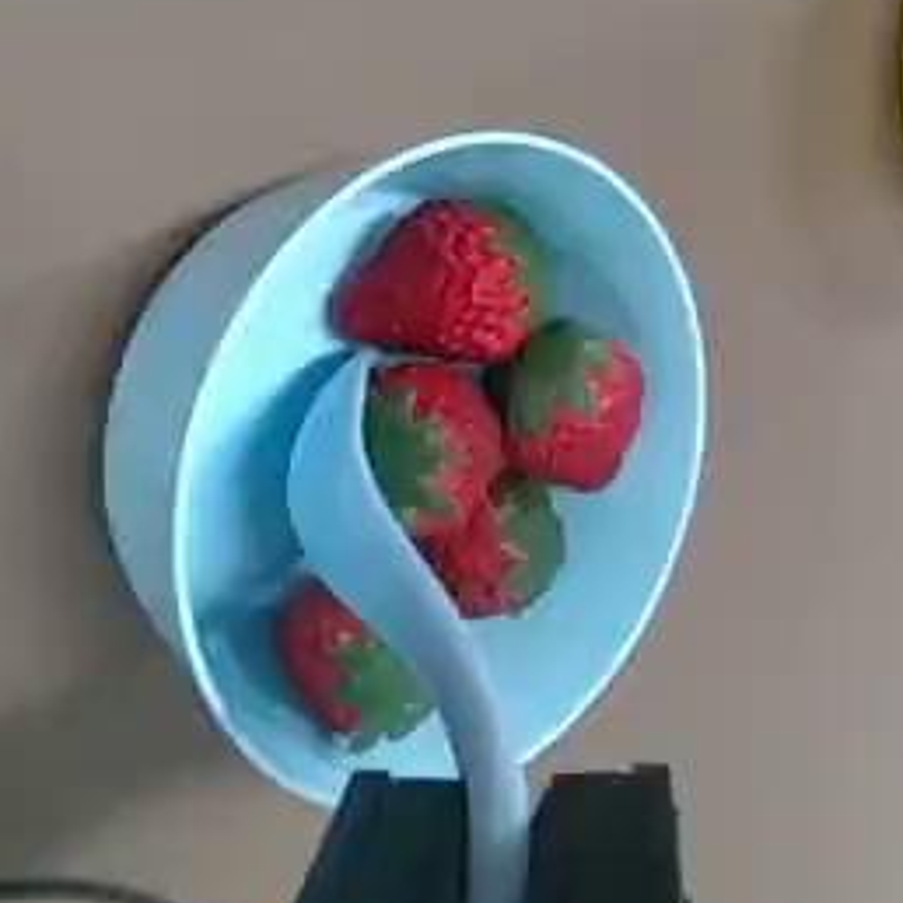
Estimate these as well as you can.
Check whether the strawberries measures more than 6.5 centimetres from side to side. Write 1 for yes and 0 for no.
0

Say how far the blue bowl seen at (183, 474) is from the strawberries seen at (449, 281). Round it. Write numbers in words.
Seven centimetres.

Compute the depth of the strawberries in camera coordinates. Round it. Write numbers in words.
Twenty-four centimetres.

